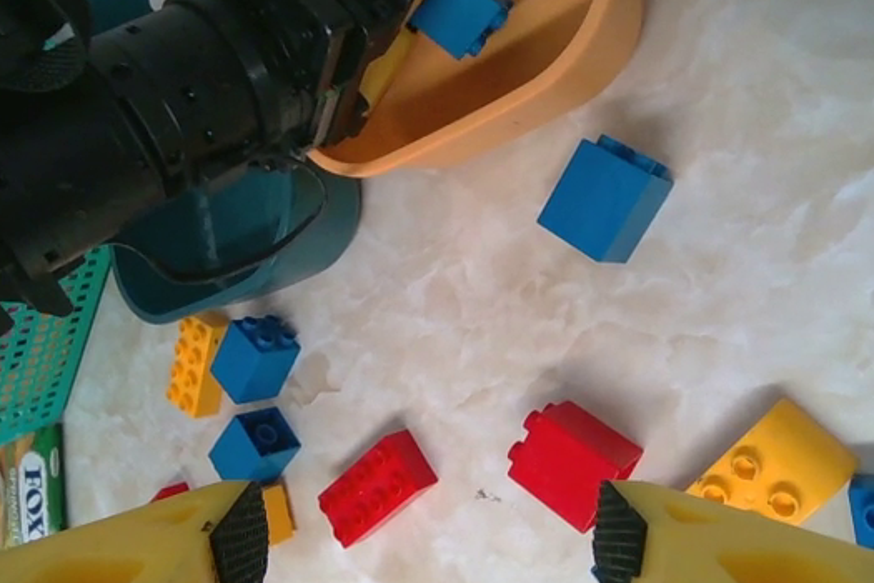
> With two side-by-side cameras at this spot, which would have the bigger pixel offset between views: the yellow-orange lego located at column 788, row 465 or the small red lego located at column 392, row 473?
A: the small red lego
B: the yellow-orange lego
B
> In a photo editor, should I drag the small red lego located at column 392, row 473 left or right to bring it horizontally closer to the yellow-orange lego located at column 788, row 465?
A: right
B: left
A
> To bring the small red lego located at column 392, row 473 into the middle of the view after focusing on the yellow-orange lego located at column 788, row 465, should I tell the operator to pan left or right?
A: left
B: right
A
